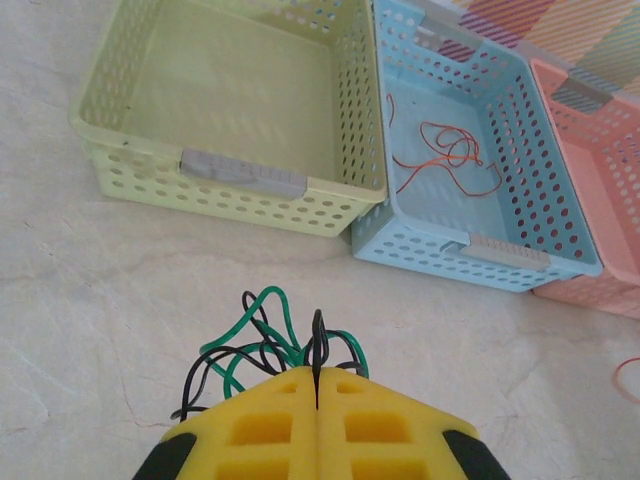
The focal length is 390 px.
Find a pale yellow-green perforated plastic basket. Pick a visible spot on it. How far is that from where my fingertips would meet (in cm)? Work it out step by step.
Where the fingertips would meet: pixel (317, 389), depth ~ 9.3 cm
Pale yellow-green perforated plastic basket: pixel (230, 109), depth ~ 36.9 cm
Ahead = object depth - fingertip depth = 36.9 - 9.3 = 27.6 cm
Right of the fingertips ~ -8.0 cm
Down from the fingertips ~ -15.9 cm
Distance = sqrt(ahead**2 + right**2 + down**2) = sqrt(27.6**2 + (-8.0)**2 + (-15.9)**2) = 32.8 cm
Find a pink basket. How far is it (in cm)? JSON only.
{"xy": [596, 129], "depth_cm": 54.8}
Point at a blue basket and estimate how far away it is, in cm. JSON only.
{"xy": [530, 210], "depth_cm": 40.7}
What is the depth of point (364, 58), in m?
0.374
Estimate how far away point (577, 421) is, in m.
0.350
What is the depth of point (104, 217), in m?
0.283
